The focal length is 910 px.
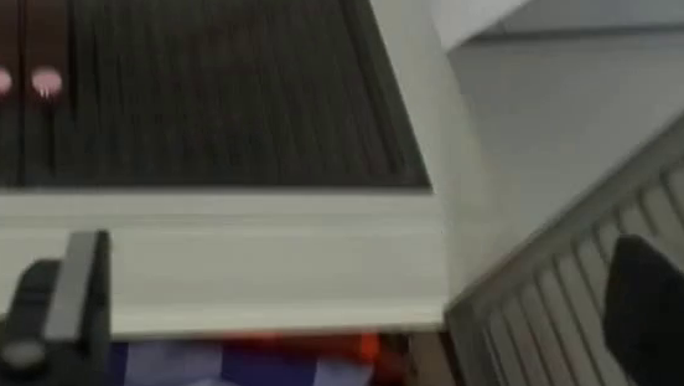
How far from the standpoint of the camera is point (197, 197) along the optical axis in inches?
15.87

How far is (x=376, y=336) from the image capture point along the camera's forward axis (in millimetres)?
432

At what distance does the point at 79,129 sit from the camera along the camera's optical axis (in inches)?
16.45

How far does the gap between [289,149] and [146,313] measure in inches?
4.48

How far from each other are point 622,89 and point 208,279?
76.3 cm

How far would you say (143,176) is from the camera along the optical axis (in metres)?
0.409

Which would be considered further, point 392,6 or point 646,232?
point 392,6

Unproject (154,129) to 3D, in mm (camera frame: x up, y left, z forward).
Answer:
(30, 90, 429)

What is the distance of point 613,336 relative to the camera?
0.169 meters

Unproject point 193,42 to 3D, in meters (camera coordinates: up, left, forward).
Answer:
(0.079, 0.078, 0.472)

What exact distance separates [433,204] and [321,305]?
7.9 centimetres

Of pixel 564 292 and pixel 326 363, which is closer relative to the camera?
pixel 564 292

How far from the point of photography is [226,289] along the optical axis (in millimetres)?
382

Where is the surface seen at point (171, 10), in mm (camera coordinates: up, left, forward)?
(99, 92, 483)

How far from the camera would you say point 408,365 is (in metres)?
0.444

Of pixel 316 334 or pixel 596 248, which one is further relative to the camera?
pixel 316 334

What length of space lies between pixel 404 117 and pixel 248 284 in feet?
0.433

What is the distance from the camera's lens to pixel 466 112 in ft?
1.575

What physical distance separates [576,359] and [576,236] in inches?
1.78

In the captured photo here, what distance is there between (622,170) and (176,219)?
0.583 feet

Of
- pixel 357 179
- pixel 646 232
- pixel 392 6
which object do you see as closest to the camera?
pixel 646 232

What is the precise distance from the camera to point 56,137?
41.1cm

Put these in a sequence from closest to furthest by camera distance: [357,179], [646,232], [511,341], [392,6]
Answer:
[646,232]
[511,341]
[357,179]
[392,6]
